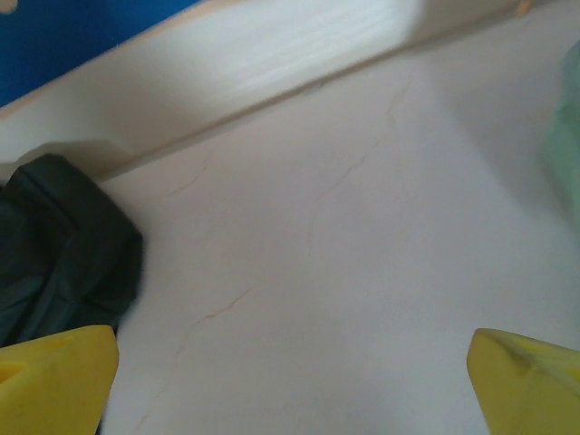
Does the gap between the lens and the surface at [208, 108] exceed 200 mm? -> Yes.
Which of the surface at [155, 321] or the surface at [138, 130] is the shorter distance from the camera? -> The surface at [155, 321].
How far are the surface at [155, 321] and the surface at [138, 130] from each other in mm? A rough figure will do. -> 271 mm.
Of the surface at [40, 405] and the surface at [158, 93], which sits deeper in the scene? -> The surface at [158, 93].
From the camera's point of view, which is nearer: the surface at [424, 375] or the surface at [276, 212]? -> The surface at [424, 375].
